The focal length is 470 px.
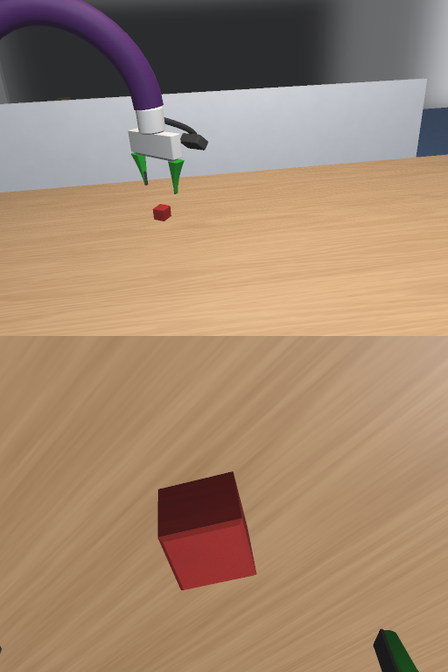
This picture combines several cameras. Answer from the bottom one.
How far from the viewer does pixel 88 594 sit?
202mm

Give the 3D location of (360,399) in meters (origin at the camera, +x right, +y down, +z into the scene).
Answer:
(0.043, -0.033, 0.154)

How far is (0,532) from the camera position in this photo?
0.174 metres

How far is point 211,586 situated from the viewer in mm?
206

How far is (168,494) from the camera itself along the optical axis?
0.536 feet

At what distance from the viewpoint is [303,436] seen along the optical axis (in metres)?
0.161

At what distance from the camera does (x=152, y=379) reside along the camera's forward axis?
142 millimetres

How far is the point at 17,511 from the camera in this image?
16.9 centimetres

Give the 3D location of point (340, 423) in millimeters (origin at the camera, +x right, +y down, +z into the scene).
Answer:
(38, -26, 159)

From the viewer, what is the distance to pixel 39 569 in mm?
189

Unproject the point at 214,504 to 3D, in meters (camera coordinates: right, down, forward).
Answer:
(-0.003, 0.000, 0.154)

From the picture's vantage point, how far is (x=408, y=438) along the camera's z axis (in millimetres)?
165

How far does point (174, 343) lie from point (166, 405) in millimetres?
20

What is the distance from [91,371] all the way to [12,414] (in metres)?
0.029
